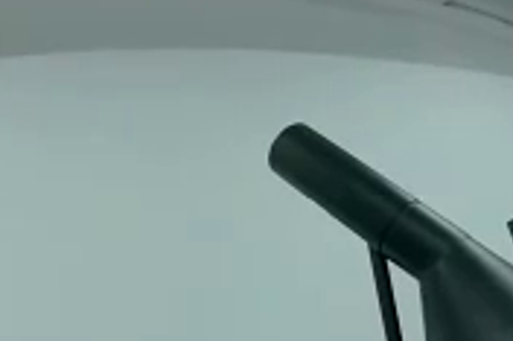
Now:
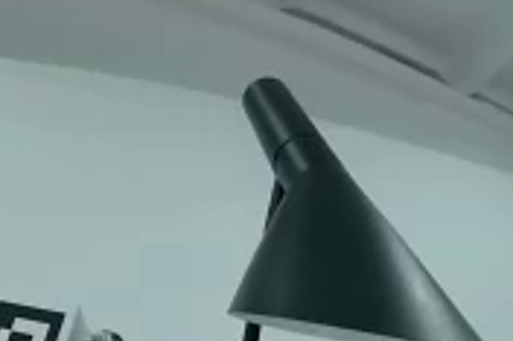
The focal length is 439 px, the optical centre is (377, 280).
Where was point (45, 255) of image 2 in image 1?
[45, 242]
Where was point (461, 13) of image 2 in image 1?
out of view
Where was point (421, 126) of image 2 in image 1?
[398, 43]
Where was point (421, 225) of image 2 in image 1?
[415, 139]
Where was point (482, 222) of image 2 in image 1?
[477, 128]
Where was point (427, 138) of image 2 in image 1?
[406, 54]
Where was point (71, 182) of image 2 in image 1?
[61, 162]
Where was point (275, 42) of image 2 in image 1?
out of view
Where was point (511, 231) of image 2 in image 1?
[508, 132]
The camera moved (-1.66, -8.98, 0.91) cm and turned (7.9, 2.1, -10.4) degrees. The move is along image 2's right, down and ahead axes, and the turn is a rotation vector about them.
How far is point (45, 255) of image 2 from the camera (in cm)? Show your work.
In image 1: (45, 242)
Lens distortion: too large to triangulate
Depth by eye ≈ 128.3 cm
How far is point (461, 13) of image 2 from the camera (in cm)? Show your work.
In image 1: out of view, so can't triangulate
Depth by eye ≈ 269.7 cm
